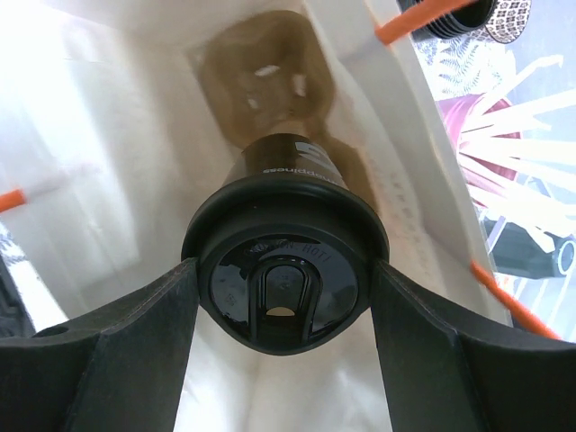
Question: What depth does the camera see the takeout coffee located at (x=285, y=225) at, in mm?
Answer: Depth: 126 mm.

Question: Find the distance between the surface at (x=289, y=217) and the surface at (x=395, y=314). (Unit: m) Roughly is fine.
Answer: About 0.05 m apart.

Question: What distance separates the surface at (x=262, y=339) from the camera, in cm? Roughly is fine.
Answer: I'd estimate 16 cm.

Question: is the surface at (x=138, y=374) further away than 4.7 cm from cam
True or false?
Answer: True

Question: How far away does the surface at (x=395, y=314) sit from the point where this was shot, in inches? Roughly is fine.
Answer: Around 4 in.

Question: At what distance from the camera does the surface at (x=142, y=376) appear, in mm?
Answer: 88 mm or so.

